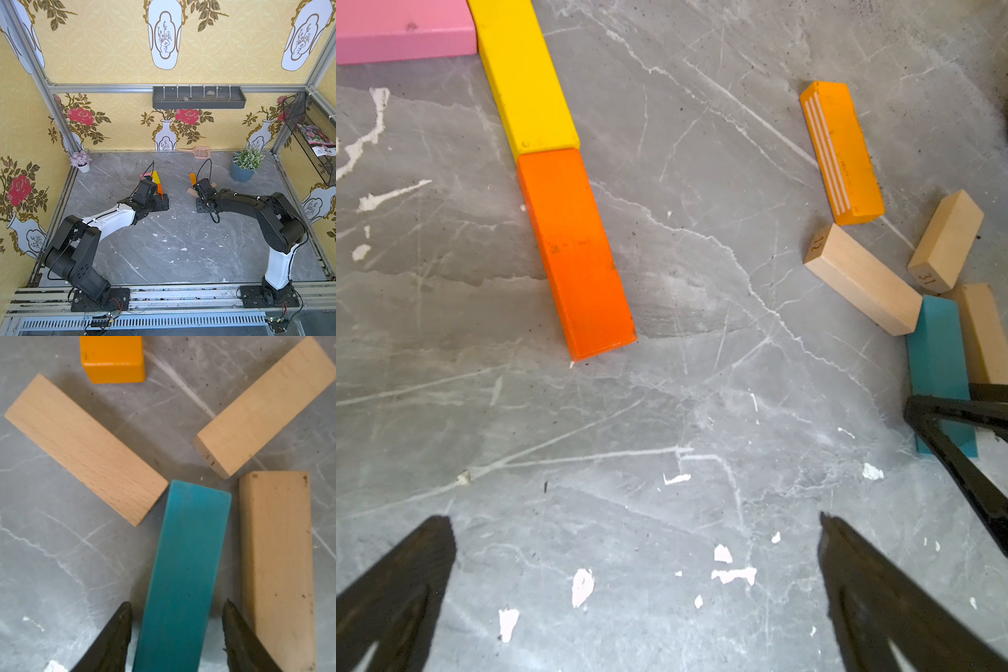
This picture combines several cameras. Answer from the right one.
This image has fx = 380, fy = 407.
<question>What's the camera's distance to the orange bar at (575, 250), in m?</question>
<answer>0.162 m.</answer>
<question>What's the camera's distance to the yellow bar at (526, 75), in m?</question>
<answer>0.165 m.</answer>
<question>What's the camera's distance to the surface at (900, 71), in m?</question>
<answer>0.314 m.</answer>
